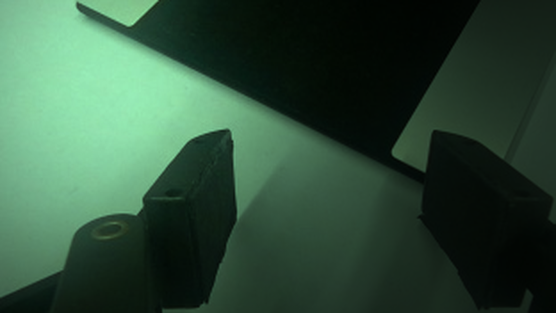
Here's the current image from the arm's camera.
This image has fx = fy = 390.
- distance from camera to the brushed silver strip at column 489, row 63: 13 cm.
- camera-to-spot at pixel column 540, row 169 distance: 11 cm.
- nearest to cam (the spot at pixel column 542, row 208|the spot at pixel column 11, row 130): The spot at pixel column 542, row 208.
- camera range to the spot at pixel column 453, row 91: 12 cm.
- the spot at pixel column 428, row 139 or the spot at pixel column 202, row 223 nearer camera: The spot at pixel column 202, row 223.
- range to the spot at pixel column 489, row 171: 7 cm.
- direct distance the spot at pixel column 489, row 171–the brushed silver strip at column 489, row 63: 7 cm.
